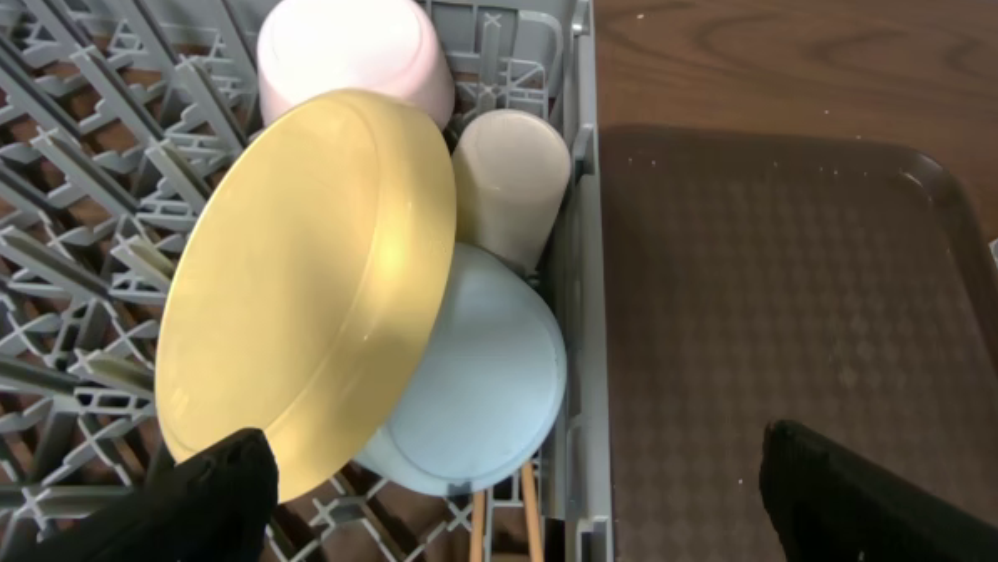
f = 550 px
[INFO] the round yellow plate @ <308, 278> lateral offset from jaws: Left by 0.073 metres.
